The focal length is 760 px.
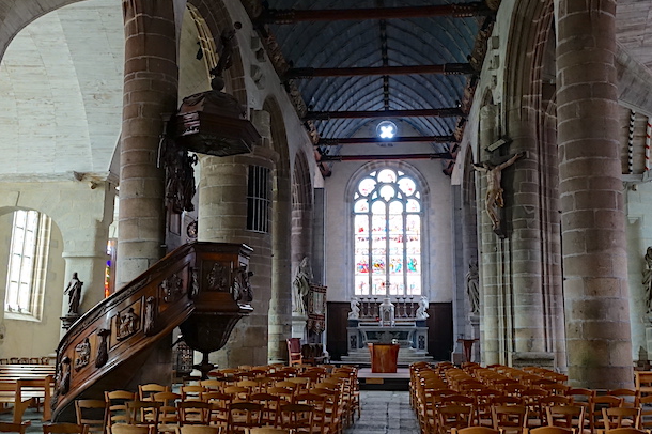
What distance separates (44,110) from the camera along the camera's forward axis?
55.1 ft

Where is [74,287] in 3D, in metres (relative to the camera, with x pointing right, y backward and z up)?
(-5.56, -16.94, -1.55)

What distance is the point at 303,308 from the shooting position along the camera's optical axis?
2297cm

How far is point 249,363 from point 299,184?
11539 millimetres

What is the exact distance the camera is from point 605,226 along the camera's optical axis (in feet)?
28.0

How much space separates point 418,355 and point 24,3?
1789cm

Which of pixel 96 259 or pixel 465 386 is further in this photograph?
pixel 96 259

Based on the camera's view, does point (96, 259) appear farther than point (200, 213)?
Yes

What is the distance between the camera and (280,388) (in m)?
7.14

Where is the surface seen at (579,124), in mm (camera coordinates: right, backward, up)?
(2935, -8685, 1069)

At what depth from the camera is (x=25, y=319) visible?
63.0 feet

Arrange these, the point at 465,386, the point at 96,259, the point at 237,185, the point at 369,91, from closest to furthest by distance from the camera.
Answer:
the point at 465,386, the point at 237,185, the point at 96,259, the point at 369,91

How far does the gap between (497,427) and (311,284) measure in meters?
18.8

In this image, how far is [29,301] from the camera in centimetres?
1980

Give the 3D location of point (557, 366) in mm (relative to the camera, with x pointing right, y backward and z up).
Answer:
(4247, -13832, -2735)

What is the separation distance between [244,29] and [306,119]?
802 centimetres

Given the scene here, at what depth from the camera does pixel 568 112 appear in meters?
8.83

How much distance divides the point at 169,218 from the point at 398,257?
21.3 m

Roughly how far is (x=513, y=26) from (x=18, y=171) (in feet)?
37.7

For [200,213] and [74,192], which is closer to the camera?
[200,213]

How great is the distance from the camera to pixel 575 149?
8774 mm

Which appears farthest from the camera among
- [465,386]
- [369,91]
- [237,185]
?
[369,91]

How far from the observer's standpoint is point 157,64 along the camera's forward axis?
32.3 ft
